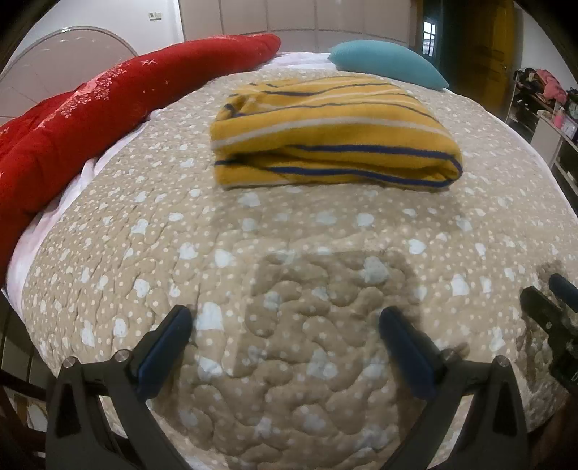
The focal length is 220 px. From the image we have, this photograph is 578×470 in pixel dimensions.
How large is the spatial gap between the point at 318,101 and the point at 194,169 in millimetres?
137

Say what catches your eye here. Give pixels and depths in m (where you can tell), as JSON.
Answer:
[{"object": "red padded blanket", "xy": [90, 105]}, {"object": "beige dotted quilt", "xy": [289, 260], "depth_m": 0.131}]

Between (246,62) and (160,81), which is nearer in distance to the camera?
(160,81)

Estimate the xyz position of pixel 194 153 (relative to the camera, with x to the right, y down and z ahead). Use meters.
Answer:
(-0.106, -0.101, 0.225)

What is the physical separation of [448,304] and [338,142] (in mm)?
130

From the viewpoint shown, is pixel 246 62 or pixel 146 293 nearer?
pixel 146 293

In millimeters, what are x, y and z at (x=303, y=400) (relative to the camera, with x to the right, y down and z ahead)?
(8, 73, 83)

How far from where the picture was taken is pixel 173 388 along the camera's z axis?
84 millimetres

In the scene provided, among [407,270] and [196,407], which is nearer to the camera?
[196,407]

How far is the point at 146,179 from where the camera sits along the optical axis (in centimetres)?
20.0

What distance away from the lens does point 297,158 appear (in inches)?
6.42

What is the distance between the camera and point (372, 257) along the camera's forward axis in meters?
0.128

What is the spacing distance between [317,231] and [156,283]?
0.111 m

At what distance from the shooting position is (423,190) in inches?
6.41

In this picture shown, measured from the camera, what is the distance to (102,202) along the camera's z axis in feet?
0.606

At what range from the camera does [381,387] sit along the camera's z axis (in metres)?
0.083

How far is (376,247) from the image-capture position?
13.2 cm
